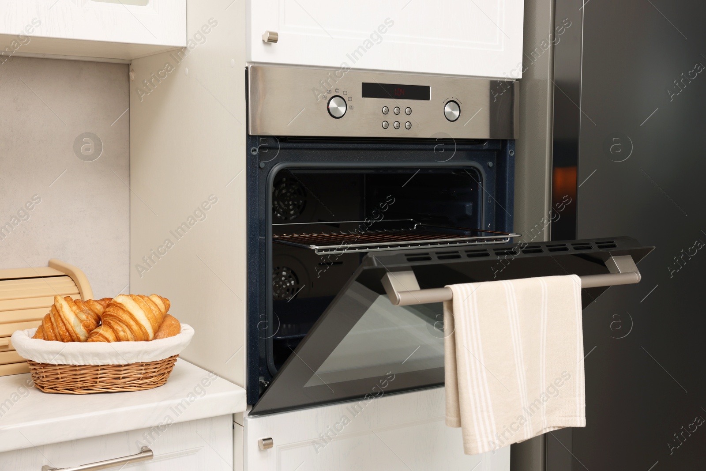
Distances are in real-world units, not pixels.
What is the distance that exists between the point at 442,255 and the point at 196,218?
21.2 inches

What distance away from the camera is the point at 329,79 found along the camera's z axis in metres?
1.15

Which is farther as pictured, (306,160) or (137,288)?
(137,288)

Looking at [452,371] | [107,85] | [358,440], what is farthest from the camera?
[107,85]

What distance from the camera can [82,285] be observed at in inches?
54.5

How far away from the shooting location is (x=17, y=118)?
1.48m

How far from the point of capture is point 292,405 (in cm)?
119

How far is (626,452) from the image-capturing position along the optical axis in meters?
1.37

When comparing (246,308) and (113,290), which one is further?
(113,290)

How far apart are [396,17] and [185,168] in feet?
1.62

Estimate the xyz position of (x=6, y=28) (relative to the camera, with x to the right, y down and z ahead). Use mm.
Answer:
(-600, -359, 1162)

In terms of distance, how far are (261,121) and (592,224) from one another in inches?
26.4

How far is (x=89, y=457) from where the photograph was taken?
1065mm

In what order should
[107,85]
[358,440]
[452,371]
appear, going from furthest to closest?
[107,85], [358,440], [452,371]

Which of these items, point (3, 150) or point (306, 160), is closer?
point (306, 160)

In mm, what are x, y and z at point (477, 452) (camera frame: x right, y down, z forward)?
(192, 333, 1032)

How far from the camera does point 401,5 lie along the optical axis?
1.22m

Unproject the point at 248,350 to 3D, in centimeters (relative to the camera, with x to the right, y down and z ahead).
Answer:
(-18, 20, 114)

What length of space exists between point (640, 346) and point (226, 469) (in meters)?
0.84

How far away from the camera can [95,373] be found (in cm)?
112

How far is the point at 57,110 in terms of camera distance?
1522 mm

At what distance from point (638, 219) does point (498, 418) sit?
0.55m

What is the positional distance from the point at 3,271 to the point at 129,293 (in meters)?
0.30
